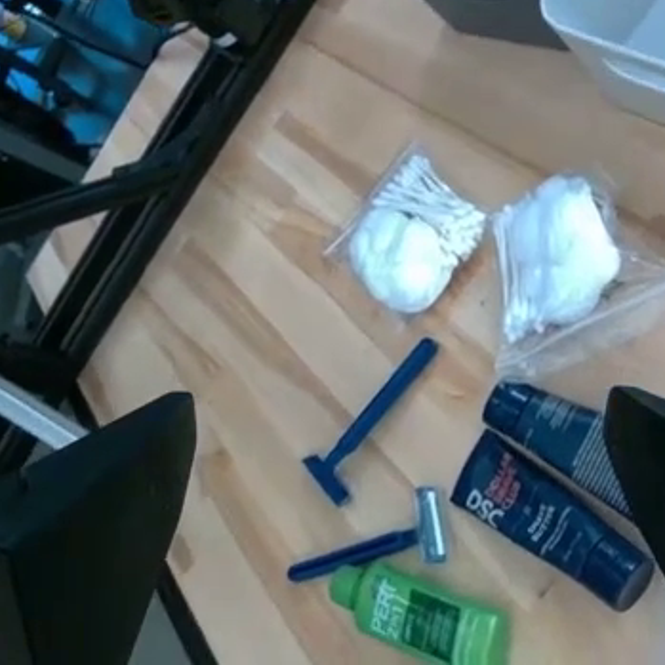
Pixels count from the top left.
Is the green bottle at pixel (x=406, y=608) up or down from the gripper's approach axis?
Down.
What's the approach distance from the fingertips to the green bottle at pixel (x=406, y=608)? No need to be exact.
15 centimetres.
